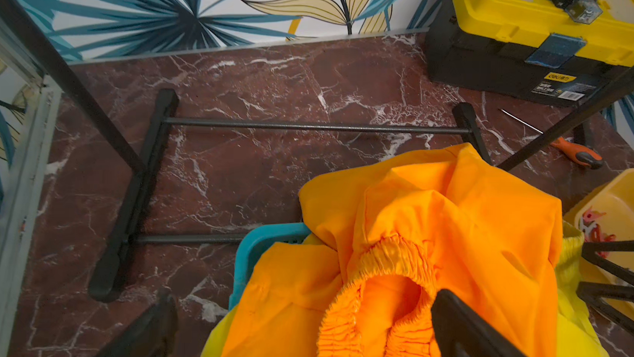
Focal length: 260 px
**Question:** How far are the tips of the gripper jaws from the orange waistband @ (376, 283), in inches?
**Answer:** Close to 6.1 inches.

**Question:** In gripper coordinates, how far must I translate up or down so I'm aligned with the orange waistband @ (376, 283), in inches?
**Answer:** It's 4.3 inches down in the gripper's frame.

